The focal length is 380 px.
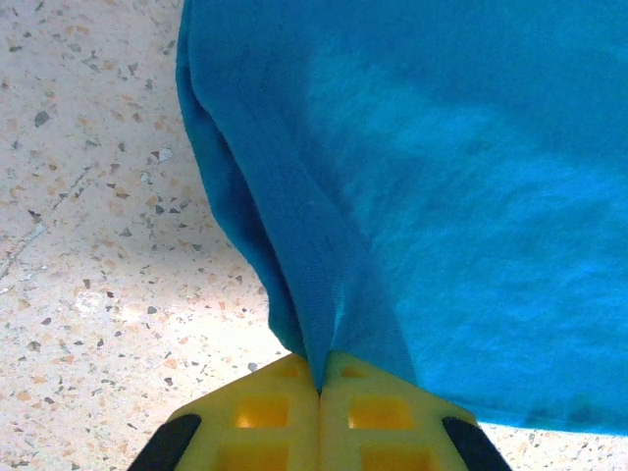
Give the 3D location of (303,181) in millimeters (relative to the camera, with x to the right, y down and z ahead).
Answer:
(-3, -16, 113)

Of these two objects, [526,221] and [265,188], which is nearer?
[265,188]

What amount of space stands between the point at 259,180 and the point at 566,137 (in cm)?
10.6

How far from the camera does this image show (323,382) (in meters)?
0.074

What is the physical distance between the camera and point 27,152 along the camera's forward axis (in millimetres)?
101

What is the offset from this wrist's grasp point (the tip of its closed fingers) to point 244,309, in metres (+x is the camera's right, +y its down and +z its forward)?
(-0.024, -0.010, 0.032)

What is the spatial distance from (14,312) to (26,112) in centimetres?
5.8

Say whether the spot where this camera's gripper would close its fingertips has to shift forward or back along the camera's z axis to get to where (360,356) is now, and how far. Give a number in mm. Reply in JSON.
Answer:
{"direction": "forward", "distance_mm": 29}

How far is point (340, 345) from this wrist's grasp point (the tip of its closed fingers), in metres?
0.026

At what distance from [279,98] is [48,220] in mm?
74

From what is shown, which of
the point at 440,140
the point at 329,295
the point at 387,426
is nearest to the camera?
the point at 387,426

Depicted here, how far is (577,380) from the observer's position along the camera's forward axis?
0.158 m

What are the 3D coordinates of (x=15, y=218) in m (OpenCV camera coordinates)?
(-0.083, -0.005, 0.105)

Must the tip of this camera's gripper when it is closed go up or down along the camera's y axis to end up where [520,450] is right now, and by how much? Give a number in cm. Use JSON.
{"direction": "down", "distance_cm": 6.0}

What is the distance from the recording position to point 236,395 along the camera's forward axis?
0.070 m

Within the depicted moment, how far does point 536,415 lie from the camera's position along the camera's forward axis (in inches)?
6.23

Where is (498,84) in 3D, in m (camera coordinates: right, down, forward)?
(0.059, -0.048, 0.120)

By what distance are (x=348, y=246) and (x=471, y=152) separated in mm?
51

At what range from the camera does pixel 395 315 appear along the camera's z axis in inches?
5.26

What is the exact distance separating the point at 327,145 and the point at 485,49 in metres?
0.057

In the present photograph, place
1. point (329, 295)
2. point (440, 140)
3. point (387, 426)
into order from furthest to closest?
point (440, 140) > point (329, 295) > point (387, 426)

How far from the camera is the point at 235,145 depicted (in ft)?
0.335

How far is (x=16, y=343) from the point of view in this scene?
0.114 meters

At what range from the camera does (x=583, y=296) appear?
0.147 m

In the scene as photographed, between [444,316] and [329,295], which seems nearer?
[329,295]

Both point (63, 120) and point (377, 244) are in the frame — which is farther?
point (377, 244)
